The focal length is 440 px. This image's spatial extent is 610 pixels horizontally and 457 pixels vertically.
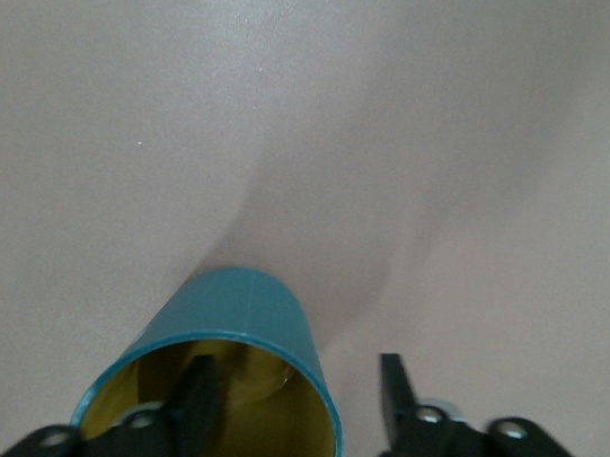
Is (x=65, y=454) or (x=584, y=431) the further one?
(x=584, y=431)

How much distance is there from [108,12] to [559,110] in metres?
0.231

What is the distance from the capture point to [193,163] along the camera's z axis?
21.4 cm

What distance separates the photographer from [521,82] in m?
0.220

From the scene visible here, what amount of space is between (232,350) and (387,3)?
18.6 cm

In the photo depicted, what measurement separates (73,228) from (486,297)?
215 mm

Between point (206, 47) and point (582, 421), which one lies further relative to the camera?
point (582, 421)

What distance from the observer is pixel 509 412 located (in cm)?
24.1

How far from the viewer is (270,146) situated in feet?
0.708

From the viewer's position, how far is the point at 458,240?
0.753 ft

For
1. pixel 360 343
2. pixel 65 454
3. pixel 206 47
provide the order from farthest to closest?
1. pixel 360 343
2. pixel 206 47
3. pixel 65 454

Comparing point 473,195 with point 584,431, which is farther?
point 584,431

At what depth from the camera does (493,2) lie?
214 millimetres

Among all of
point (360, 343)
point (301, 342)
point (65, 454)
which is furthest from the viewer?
point (360, 343)

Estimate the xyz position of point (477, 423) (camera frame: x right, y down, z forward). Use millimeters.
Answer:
(96, 109, 241)

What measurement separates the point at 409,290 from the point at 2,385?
20.9 centimetres

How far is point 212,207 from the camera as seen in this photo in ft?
0.714

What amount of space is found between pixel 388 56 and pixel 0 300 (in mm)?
223

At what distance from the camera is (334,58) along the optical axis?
0.212m

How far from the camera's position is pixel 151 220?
0.710ft

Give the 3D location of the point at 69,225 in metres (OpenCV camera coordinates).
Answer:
(-0.113, -0.002, 0.214)

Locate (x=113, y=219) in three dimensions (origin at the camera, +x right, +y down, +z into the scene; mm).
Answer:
(-93, -5, 215)

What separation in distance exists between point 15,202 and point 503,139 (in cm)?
24.4
